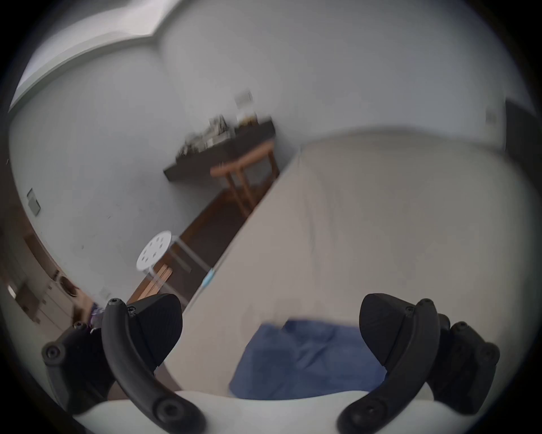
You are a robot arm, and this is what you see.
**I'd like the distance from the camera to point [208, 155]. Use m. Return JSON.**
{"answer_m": 0.955}

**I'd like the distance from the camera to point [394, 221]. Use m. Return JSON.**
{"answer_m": 0.370}

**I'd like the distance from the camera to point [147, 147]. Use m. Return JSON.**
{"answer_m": 1.119}

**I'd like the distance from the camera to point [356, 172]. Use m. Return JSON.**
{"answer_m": 0.620}

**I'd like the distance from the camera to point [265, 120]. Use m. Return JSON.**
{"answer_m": 1.221}

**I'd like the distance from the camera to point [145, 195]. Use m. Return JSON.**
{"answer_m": 1.173}

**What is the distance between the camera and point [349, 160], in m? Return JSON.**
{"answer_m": 0.725}

